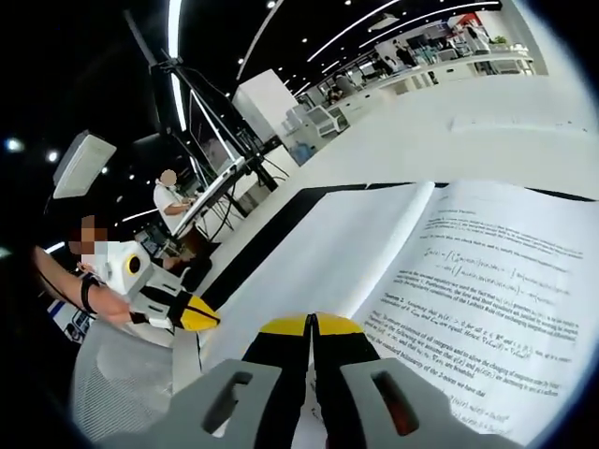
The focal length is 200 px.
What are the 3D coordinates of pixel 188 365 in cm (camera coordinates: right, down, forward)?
(-15.9, 18.3, 18.2)

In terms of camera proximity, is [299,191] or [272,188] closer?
[299,191]

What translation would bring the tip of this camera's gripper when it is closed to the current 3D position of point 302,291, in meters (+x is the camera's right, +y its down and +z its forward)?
(-0.008, -0.006, 0.045)

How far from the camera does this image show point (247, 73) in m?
3.342

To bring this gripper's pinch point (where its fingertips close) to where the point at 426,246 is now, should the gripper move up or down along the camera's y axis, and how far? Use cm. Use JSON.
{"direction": "up", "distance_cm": 5.0}

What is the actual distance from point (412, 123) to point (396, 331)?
40.7 centimetres

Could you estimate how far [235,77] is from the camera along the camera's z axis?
10.521ft

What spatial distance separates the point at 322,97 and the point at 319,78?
784mm

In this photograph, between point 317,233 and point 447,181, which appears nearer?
point 447,181

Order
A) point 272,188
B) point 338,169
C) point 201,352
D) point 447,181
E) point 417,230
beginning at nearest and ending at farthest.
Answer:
point 417,230 < point 447,181 < point 201,352 < point 338,169 < point 272,188

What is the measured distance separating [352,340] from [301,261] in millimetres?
135

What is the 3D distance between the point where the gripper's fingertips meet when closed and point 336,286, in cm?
3.3

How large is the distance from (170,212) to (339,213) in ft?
7.056

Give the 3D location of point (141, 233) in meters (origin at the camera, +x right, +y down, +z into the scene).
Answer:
(-4.782, 0.130, 4.238)

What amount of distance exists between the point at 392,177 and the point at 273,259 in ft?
0.614

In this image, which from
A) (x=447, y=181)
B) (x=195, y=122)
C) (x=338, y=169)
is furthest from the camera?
(x=195, y=122)

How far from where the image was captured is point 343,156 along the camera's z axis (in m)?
0.417

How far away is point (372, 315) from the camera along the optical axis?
0.347ft

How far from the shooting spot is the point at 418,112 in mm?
363

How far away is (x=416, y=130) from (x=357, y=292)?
1.072 feet

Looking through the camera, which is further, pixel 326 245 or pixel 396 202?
pixel 326 245

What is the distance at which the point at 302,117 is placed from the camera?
3233mm

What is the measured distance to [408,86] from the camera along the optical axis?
6.664 feet

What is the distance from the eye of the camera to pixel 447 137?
8.37 inches

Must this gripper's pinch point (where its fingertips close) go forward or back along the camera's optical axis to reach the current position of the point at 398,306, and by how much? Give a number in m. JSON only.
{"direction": "back", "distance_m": 0.027}

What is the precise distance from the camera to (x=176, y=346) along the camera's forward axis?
237 mm

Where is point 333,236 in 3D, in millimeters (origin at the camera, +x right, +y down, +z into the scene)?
(28, 8, 208)
